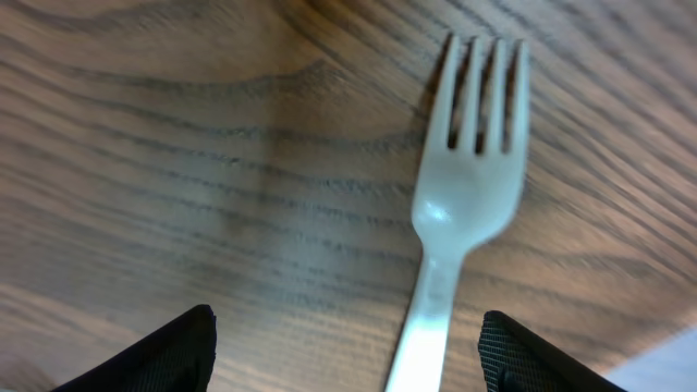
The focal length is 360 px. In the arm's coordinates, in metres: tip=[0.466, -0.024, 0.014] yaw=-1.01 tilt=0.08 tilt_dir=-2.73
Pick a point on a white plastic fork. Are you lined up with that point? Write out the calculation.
White plastic fork: at (471, 181)
Spot straight below the gripper: (347, 269)
Gap right in the picture ≈ 0.029 m
Gap up in the picture ≈ 0.039 m
Picture right, in the arm's axes = (cos(yaw), sin(yaw)) = (cos(-1.01), sin(-1.01)) = (0.532, -0.847)
Picture up, in the arm's axes = (-sin(yaw), cos(yaw)) = (0.847, 0.532)
Move = gap right · picture right + gap up · picture up = 0.029 · (0.532, -0.847) + 0.039 · (0.847, 0.532) = (0.048, -0.004) m
New position = tip + move = (0.466, -0.024) + (0.048, -0.004) = (0.514, -0.028) m
Length of the move = √(0.048² + (-0.004)²) = 0.048 m
Lined up (within 0.02 m)? 0.048 ≥ 0.02, so no
